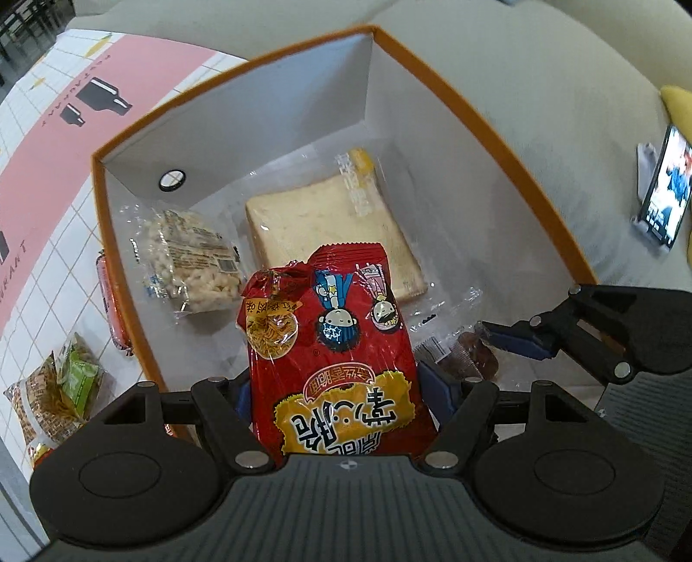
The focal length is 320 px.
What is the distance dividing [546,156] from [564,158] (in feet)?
0.091

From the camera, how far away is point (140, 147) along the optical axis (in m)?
0.163

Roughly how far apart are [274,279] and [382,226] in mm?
126

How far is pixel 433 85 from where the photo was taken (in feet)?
0.554

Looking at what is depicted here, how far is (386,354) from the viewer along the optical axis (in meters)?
0.131

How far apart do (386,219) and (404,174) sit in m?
0.063

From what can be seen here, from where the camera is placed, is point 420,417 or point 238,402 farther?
point 420,417

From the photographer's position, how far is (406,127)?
22.4cm

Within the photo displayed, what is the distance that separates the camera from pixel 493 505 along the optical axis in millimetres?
44

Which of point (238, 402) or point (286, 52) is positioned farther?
point (286, 52)

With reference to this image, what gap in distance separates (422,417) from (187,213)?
19.7cm

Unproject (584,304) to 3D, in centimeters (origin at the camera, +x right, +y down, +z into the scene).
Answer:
(11.2, 0.7, 12.3)

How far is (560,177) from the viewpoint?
0.908ft

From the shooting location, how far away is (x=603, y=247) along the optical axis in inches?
10.40

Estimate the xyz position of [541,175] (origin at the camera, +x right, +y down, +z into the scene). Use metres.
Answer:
(0.203, -0.119, 0.278)

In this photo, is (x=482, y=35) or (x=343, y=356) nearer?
(x=343, y=356)

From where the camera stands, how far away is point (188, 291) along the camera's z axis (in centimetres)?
17.7

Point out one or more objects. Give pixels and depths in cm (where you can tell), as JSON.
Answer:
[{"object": "open orange-rimmed box", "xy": [476, 117], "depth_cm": 15.7}, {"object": "sausage stick", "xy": [110, 303], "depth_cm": 21.7}, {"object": "worktop", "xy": [52, 173]}, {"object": "red noodle snack packet", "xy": [342, 346], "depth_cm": 12.6}]
